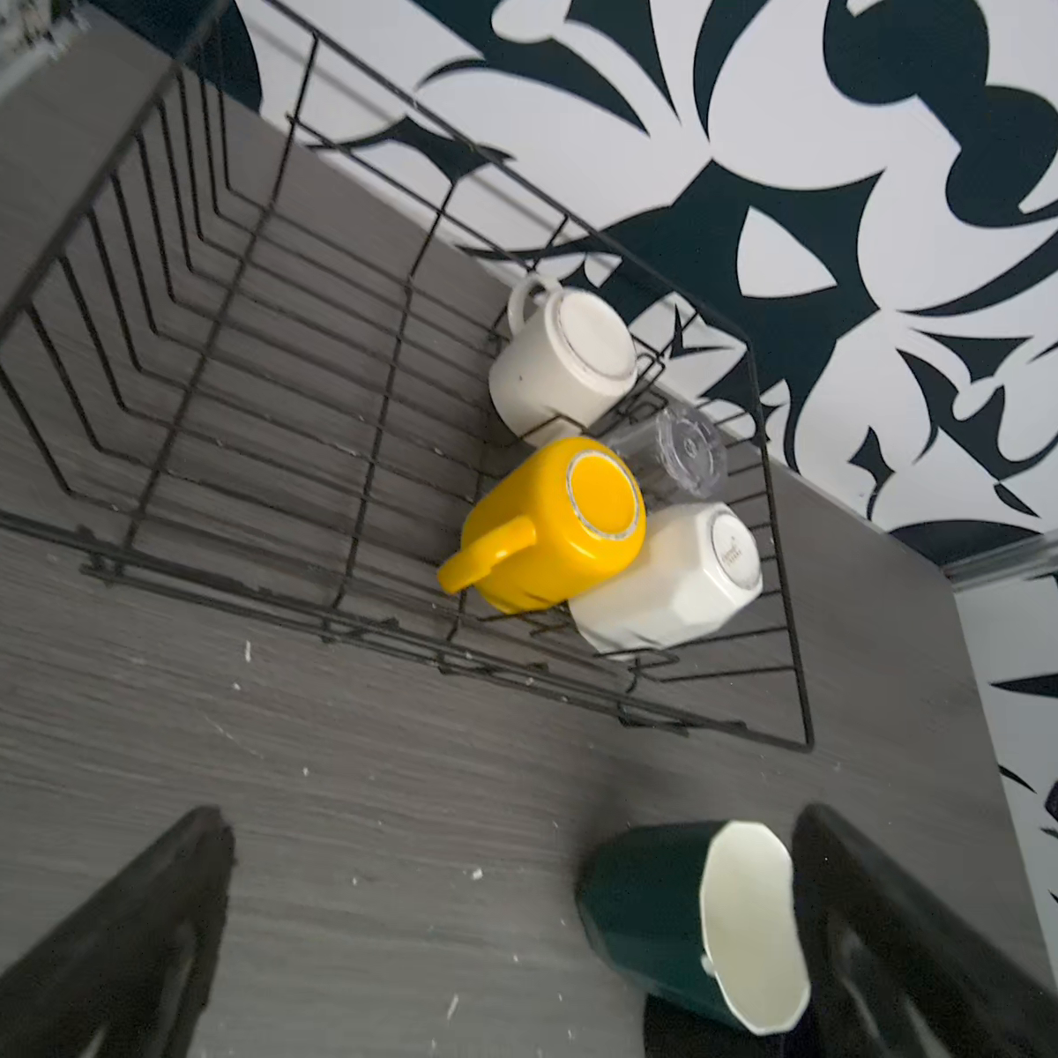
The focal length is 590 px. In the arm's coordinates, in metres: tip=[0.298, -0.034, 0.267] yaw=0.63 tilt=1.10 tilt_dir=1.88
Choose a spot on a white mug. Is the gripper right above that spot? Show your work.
White mug: pixel (562, 368)
Spot straight below the gripper: (228, 870)
Gap right in the picture ≈ 0.131 m
Gap up in the picture ≈ 0.267 m
Picture right, in the arm's axes = (cos(yaw), sin(yaw)) = (cos(0.63), sin(0.63)) = (0.808, 0.589)
Picture up, in the arm's axes = (-sin(yaw), cos(yaw)) = (-0.589, 0.808)
Move = gap right * picture right + gap up * picture up = 0.131 * (0.808, 0.589) + 0.267 * (-0.589, 0.808) = (-0.051, 0.293) m
Target = tip + move = (0.298, -0.034) + (-0.051, 0.293) = (0.247, 0.259) m
Length of the move = sqrt((-0.051)^2 + 0.293^2) = 0.297 m
Lined up (within 0.02 m)? 0.297 >= 0.02, so no
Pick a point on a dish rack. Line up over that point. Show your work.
Dish rack: pixel (215, 409)
Spot straight below the gripper: (228, 870)
Gap right in the picture ≈ -0.057 m
Gap up in the picture ≈ 0.224 m
Picture right, in the arm's axes = (cos(yaw), sin(yaw)) = (cos(0.63), sin(0.63)) = (0.808, 0.589)
Picture up, in the arm's axes = (-sin(yaw), cos(yaw)) = (-0.589, 0.808)
Move = gap right * picture right + gap up * picture up = -0.057 * (0.808, 0.589) + 0.224 * (-0.589, 0.808) = (-0.178, 0.147) m
Target = tip + move = (0.298, -0.034) + (-0.178, 0.147) = (0.120, 0.113) m
Length of the move = sqrt((-0.178)^2 + 0.147^2) = 0.231 m
Lined up already (within 0.02 m)? 0.231 >= 0.02, so no
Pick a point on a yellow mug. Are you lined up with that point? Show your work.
Yellow mug: pixel (550, 534)
Spot straight below the gripper: (228, 870)
Gap right in the picture ≈ 0.107 m
Gap up in the picture ≈ 0.140 m
Picture right, in the arm's axes = (cos(yaw), sin(yaw)) = (cos(0.63), sin(0.63)) = (0.808, 0.589)
Picture up, in the arm's axes = (-sin(yaw), cos(yaw)) = (-0.589, 0.808)
Move = gap right * picture right + gap up * picture up = 0.107 * (0.808, 0.589) + 0.140 * (-0.589, 0.808) = (0.004, 0.176) m
Target = tip + move = (0.298, -0.034) + (0.004, 0.176) = (0.302, 0.142) m
Length of the move = sqrt(0.004^2 + 0.176^2) = 0.176 m
Lined up (within 0.02 m)? 0.176 >= 0.02, so no
